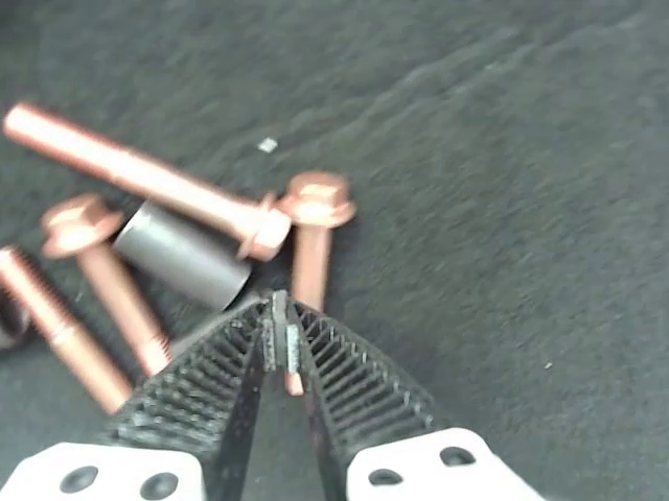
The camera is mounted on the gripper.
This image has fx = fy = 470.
Need depth of pixel 633,289 from the camera. Answer in centimeters. Number only.
16.4

Which of these is closer to the viewer: pixel 461,360 or pixel 572,23?
pixel 572,23

What's the camera depth reading for the bolt located at 313,245, in centimeters? Number only.
15.2

What's the range from the camera to pixel 545,257, in centimeters? Number only.
15.9

I want to know how far pixel 567,95 is from the camera. Answer in centimeters. Number only.
14.3

